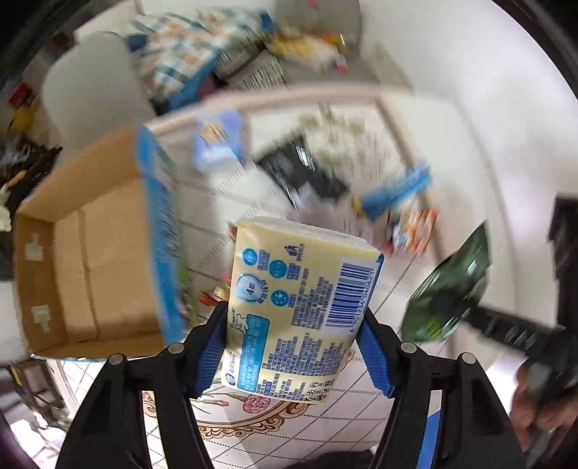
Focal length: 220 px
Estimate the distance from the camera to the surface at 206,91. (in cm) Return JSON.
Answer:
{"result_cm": 66.2}
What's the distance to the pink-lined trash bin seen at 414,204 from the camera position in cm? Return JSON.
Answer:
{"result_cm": null}
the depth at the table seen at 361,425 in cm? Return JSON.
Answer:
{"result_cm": 24.9}
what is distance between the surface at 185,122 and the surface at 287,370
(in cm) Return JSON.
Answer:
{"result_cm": 35.9}
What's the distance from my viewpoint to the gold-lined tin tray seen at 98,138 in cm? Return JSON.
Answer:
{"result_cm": null}
